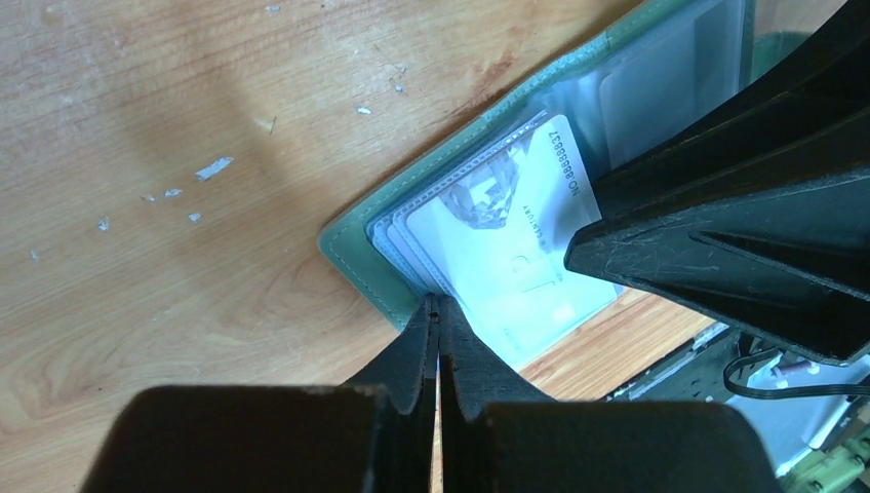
**Question:** From where this photo was taken, how far away is the white credit card at [487, 228]?
[A] 63mm [B] 29mm [C] 13mm [D] 137mm
**Answer:** D

**Question:** Jaw opening for the white credit card at [487, 228]?
[A] 26mm [B] 56mm [C] 122mm [D] 12mm
**Answer:** B

